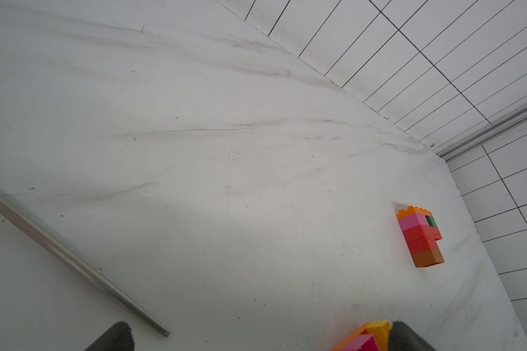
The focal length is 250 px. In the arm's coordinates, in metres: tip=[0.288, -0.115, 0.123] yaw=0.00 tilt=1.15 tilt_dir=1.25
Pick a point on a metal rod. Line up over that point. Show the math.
Metal rod: at (11, 213)
Going straight down, the gripper lands at: (168, 348)
Gap right in the picture ≈ -0.108 m
Gap up in the picture ≈ 0.063 m
Picture right, in the arm's axes = (cos(yaw), sin(yaw)) = (cos(0.00), sin(0.00)) = (1.000, 0.000)
Picture up, in the arm's axes = (-sin(yaw), cos(yaw)) = (0.000, 1.000)
Move = gap right * picture right + gap up * picture up = -0.108 * (1.000, 0.000) + 0.063 * (0.000, 1.000) = (-0.108, 0.063) m
New position = tip + move = (0.288, -0.115) + (-0.108, 0.063) = (0.180, -0.052) m
Distance to move = sqrt((-0.108)^2 + 0.063^2) = 0.125 m
Lined up before moving (within 0.02 m)? 0.125 >= 0.02, so no
